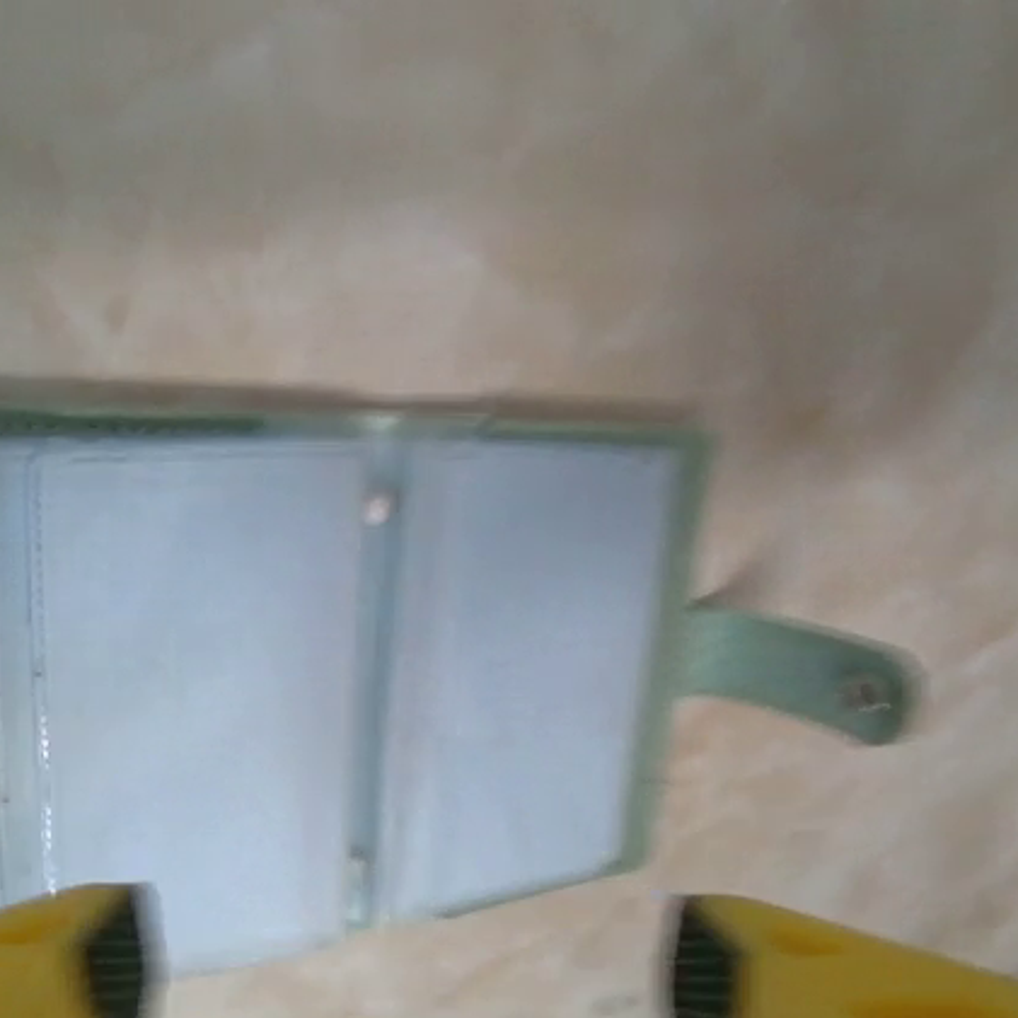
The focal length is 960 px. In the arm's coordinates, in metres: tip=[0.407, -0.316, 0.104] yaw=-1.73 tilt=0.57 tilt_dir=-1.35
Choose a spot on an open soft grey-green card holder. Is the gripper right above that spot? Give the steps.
Open soft grey-green card holder: pixel (298, 690)
Going straight down, the gripper lands at: (164, 683)
Offset right in the image ≈ 0.023 m
Offset up in the image ≈ -0.003 m
Image right, in the arm's axes = (cos(yaw), sin(yaw)) = (cos(-1.73), sin(-1.73)) = (-0.159, -0.987)
Image up, in the arm's axes = (-sin(yaw), cos(yaw)) = (0.987, -0.159)
Move = offset right · image right + offset up · image up = 0.023 · (-0.159, -0.987) + (-0.003) · (0.987, -0.159) = (-0.007, -0.022) m
Target = tip + move = (0.407, -0.316) + (-0.007, -0.022) = (0.400, -0.338) m
Length of the move = √((-0.007)² + (-0.022)²) = 0.023 m
Lined up (within 0.02 m)? 0.023 ≥ 0.02, so no
